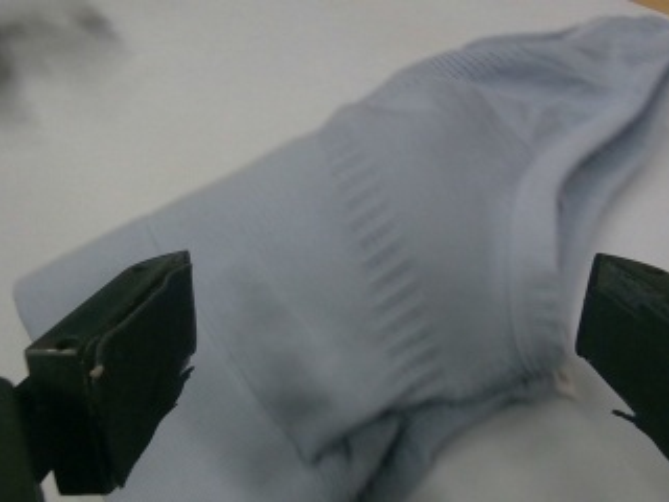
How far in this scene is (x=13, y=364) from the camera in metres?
0.189

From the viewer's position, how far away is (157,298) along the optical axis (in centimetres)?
7.8

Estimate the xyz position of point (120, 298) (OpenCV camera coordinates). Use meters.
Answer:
(-0.035, 0.008, 0.074)

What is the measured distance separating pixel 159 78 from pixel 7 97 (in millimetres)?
110

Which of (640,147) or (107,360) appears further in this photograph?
(640,147)

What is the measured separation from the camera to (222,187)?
19.7cm

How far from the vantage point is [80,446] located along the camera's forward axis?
0.209 ft

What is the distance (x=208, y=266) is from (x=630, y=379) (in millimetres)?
144

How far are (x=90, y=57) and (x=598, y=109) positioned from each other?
1.145 ft

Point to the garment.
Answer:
(421,241)

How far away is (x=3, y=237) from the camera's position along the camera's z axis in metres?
0.236

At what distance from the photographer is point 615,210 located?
21.2 centimetres

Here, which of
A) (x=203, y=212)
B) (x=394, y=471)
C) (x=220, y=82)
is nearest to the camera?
(x=394, y=471)

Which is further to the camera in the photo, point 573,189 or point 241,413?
point 573,189

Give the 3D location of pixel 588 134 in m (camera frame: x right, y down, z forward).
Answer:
(0.121, -0.055, 0.213)

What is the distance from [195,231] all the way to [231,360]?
0.184 ft

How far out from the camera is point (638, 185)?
8.69 inches

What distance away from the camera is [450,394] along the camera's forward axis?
6.02 inches
